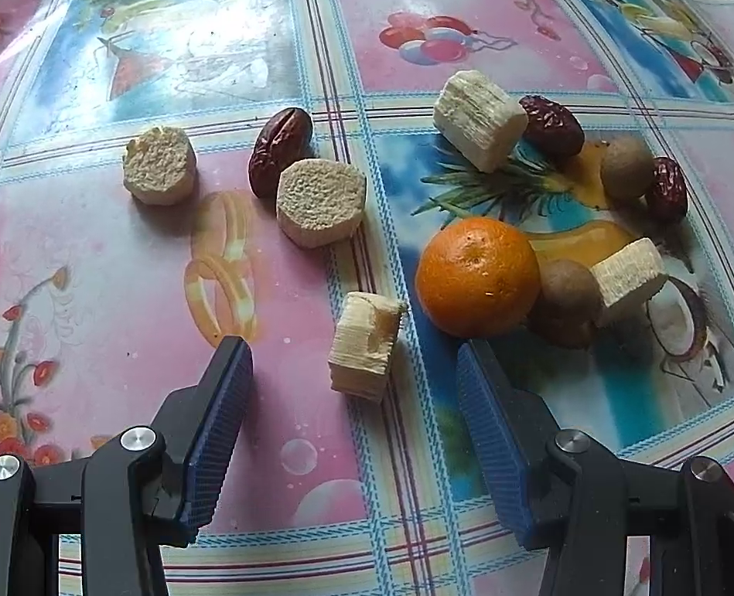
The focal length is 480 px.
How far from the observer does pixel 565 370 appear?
5.40 inches

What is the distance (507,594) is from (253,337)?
103mm

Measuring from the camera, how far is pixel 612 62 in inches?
7.93

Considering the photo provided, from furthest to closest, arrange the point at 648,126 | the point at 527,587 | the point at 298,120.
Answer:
the point at 648,126, the point at 298,120, the point at 527,587

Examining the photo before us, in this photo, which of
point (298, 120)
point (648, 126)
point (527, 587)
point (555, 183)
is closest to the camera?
point (527, 587)

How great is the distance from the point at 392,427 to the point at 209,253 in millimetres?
75

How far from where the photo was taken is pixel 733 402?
13.5 centimetres

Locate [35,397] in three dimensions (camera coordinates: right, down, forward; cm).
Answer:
(-9.9, 3.4, 11.7)

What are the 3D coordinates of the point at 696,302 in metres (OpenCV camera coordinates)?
(0.125, 0.006, 0.151)

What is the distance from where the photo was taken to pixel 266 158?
0.462ft

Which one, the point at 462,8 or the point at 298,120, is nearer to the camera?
the point at 298,120

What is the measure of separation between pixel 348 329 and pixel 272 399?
0.03 metres

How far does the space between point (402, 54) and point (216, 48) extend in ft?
0.27

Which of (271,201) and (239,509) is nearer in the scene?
(239,509)

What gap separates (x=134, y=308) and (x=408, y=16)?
17.6 cm

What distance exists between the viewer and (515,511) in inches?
2.91

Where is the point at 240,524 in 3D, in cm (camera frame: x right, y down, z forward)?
(-3.2, 6.0, 11.2)

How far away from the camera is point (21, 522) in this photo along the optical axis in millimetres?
57

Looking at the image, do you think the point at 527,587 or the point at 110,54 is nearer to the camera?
the point at 527,587

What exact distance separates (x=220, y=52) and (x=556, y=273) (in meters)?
0.16

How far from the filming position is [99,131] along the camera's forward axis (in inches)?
6.11

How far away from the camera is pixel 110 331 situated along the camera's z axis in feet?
0.42

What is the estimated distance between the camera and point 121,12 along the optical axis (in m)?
0.19
